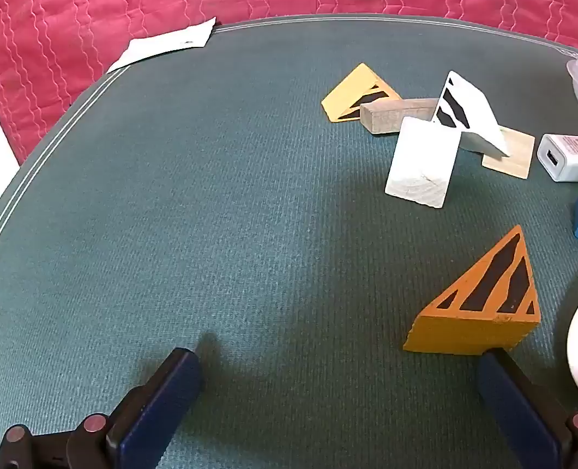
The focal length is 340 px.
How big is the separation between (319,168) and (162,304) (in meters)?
0.106

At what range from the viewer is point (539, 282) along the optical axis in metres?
0.116

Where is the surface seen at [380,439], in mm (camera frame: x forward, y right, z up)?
(90, 27, -66)

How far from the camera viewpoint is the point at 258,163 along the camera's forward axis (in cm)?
18.9

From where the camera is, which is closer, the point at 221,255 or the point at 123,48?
the point at 221,255

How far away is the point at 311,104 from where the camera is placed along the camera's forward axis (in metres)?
0.227

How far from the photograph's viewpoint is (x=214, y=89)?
0.881 feet

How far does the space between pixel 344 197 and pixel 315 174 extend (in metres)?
0.024

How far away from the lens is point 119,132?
24.8 cm

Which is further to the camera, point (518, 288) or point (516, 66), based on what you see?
point (516, 66)

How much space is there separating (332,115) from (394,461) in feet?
0.636

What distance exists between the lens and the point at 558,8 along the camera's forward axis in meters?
0.331

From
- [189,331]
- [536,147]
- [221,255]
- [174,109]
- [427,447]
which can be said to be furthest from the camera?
[174,109]

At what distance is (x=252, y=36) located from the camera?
36.3 cm

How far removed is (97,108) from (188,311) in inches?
11.30

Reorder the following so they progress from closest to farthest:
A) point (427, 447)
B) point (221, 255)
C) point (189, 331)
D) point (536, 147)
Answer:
point (427, 447), point (189, 331), point (221, 255), point (536, 147)

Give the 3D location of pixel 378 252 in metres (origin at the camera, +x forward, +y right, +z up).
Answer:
(0.139, 0.038, -0.008)

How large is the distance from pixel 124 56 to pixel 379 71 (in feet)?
1.201

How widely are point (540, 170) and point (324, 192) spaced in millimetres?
136

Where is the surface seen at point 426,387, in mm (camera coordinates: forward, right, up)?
(98, 45, -52)

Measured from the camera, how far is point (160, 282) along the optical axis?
14.3 centimetres

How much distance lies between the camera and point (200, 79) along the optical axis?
0.288 m

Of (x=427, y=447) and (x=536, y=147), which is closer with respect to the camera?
(x=427, y=447)
